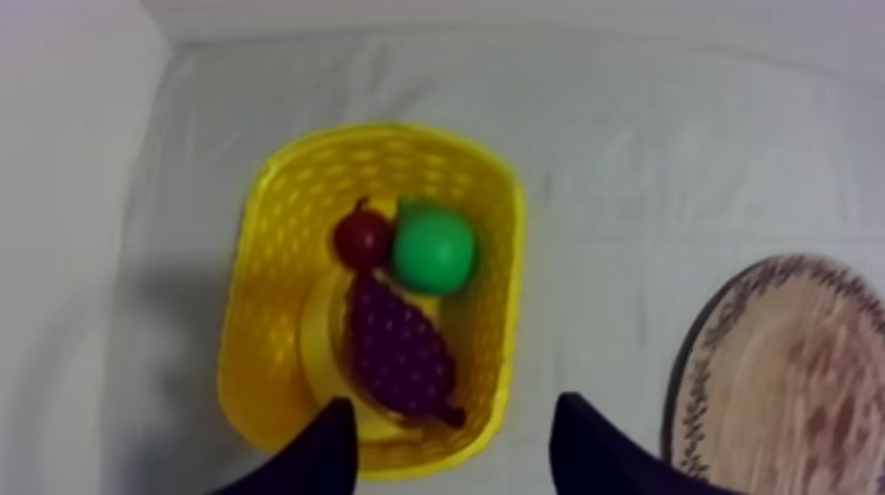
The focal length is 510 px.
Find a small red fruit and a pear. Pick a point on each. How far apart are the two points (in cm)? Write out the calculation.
Small red fruit: pixel (360, 240), depth ≈ 39.5 cm
Pear: pixel (435, 253), depth ≈ 38.0 cm
Offset across the image ≈ 6.0 cm
Depth offset = 39.5 − 38.0 = 1.5 cm
Total distance = √(offset across the image² + depth offset²) = √(6.0² + 1.5²) = 6.2 cm
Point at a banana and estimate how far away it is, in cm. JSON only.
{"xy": [323, 336], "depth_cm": 39.9}
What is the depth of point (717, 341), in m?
0.420
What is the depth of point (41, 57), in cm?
29.9
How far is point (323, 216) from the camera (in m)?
0.415
